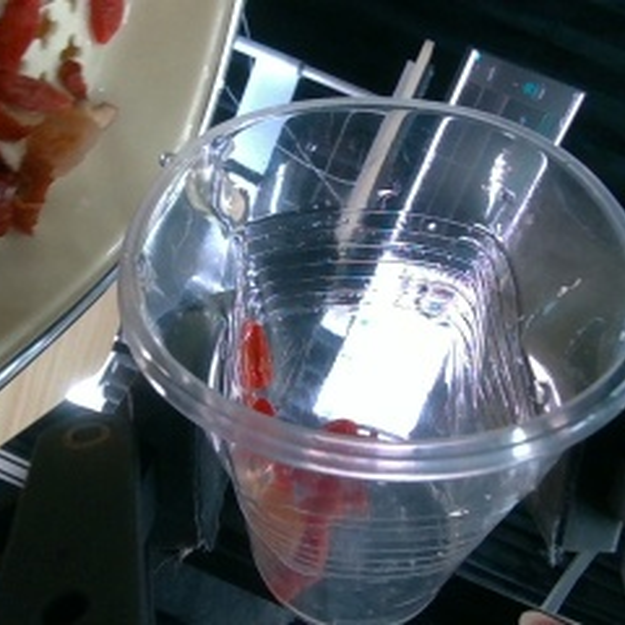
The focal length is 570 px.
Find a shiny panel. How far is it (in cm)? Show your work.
Location: (522, 92)
Opposite edges: (460, 74), (571, 118)
Span in pixels = sqrt((571 - 460)^2 + (118 - 74)^2) = 119 px
Actual span: about 36.1 cm
Depth = focal length * actual span / span in pixels = 570 * 36.1 / 119 = 172.9 cm
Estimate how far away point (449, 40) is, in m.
1.867
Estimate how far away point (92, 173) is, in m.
0.133
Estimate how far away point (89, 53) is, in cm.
12.7
